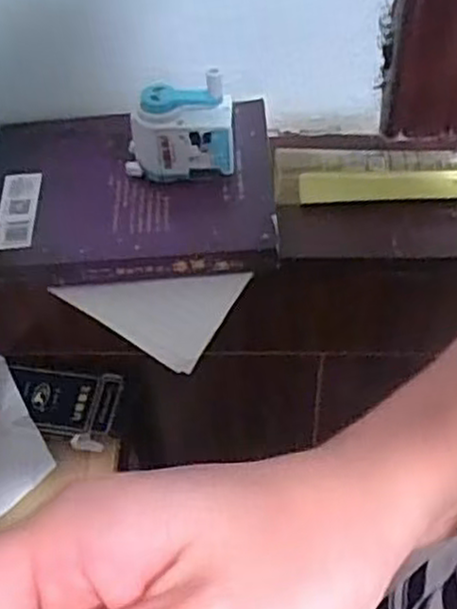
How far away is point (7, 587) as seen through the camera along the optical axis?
0.164m

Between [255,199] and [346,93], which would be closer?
[255,199]

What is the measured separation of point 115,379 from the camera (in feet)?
2.372

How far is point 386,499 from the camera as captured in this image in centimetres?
19.3

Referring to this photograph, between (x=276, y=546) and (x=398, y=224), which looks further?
(x=398, y=224)

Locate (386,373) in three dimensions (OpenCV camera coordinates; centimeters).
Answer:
(15.6, 6.9, 73.2)

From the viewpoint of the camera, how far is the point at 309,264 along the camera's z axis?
23.75 inches

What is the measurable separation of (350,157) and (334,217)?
52 mm

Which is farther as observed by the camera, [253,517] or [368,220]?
[368,220]

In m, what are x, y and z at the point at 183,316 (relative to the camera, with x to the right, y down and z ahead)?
(-0.036, 0.011, 0.589)

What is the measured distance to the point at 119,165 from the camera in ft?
2.094

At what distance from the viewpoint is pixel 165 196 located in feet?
2.011

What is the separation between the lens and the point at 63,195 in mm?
638

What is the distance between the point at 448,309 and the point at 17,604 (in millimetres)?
544

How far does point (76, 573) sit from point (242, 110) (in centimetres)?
55.2

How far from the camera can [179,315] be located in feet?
1.932

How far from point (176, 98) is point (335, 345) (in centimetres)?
26.7

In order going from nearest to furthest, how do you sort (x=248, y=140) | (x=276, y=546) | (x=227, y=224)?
(x=276, y=546), (x=227, y=224), (x=248, y=140)

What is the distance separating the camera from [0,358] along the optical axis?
0.736 metres

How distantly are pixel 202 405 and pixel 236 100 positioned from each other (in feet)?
0.951

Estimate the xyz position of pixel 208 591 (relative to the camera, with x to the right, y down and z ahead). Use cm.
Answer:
(-0.4, 6.3, 15.7)

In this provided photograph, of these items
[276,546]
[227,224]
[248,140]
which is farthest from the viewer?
[248,140]

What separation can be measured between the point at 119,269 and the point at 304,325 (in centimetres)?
18.5
